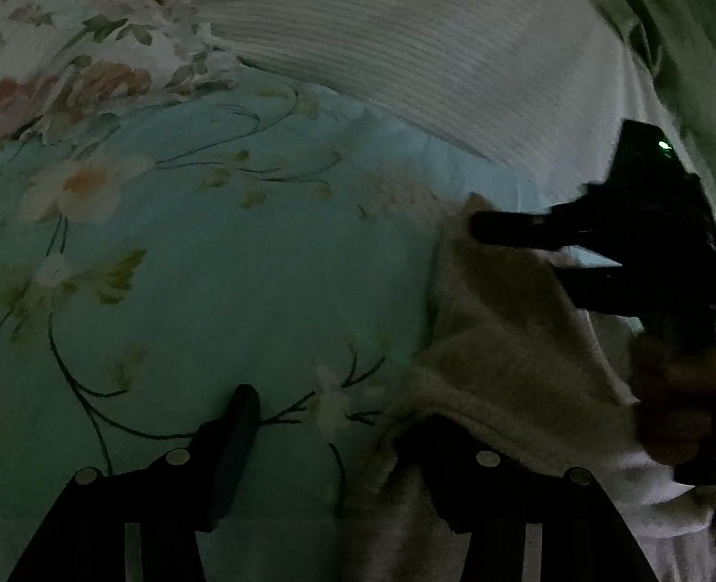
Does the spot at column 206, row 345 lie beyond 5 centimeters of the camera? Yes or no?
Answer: yes
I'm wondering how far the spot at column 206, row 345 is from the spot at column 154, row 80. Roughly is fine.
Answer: ~29 centimeters
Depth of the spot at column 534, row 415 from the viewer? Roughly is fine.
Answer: ~13 centimeters
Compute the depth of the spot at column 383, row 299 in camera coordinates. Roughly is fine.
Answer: ~17 centimeters
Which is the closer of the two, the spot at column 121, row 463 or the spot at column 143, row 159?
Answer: the spot at column 121, row 463
